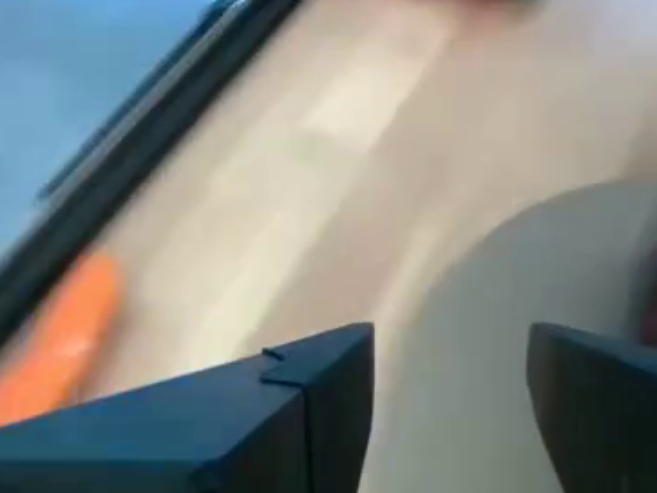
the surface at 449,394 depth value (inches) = 11.3
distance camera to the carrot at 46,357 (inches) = 10.9
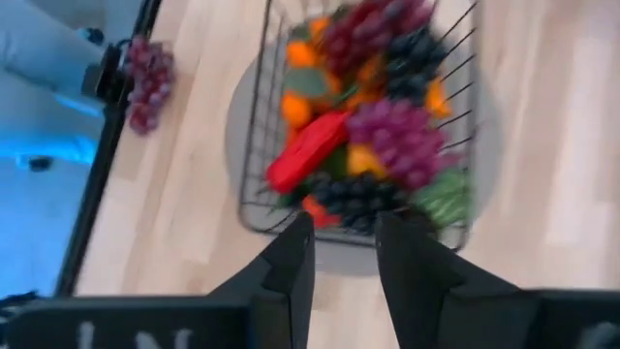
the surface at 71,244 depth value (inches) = 18.0
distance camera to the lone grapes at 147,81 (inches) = 17.4
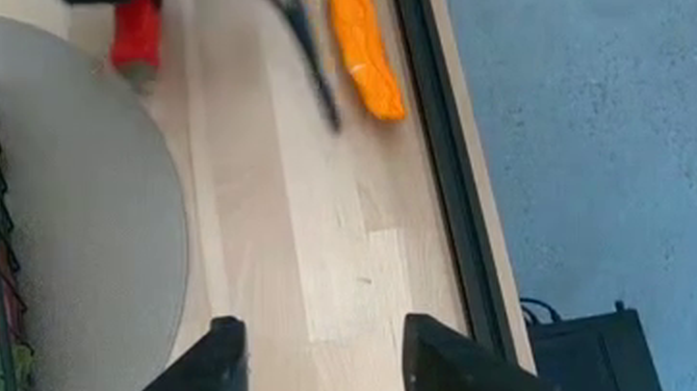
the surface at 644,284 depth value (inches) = 51.0
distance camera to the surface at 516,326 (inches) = 15.6
